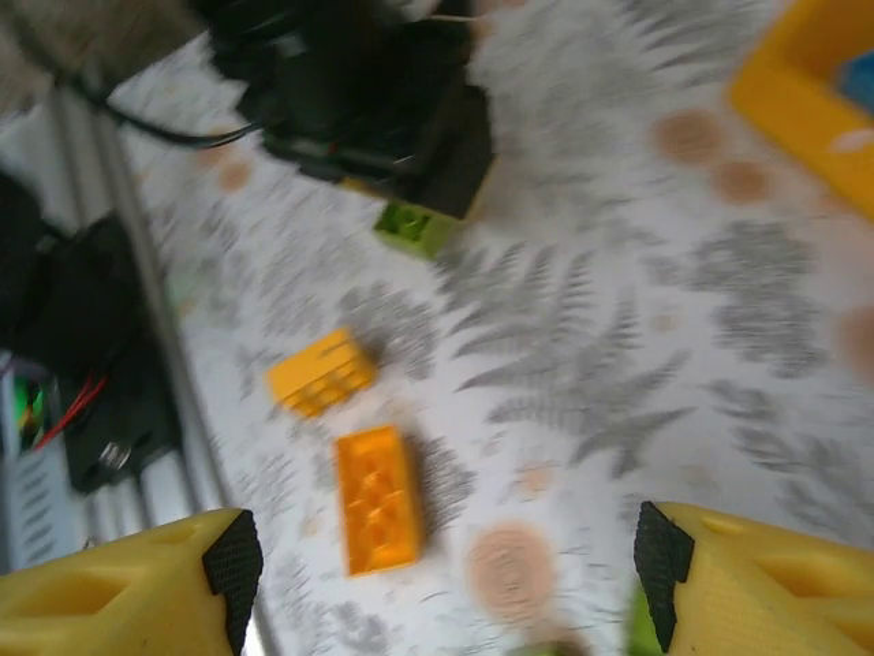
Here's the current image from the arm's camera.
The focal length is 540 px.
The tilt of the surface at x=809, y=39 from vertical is 3 degrees.
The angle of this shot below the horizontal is 62 degrees.
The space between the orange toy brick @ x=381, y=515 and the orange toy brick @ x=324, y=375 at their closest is 2.4 cm.
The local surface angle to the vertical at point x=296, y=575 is 90 degrees.
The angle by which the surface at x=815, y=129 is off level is 48 degrees.
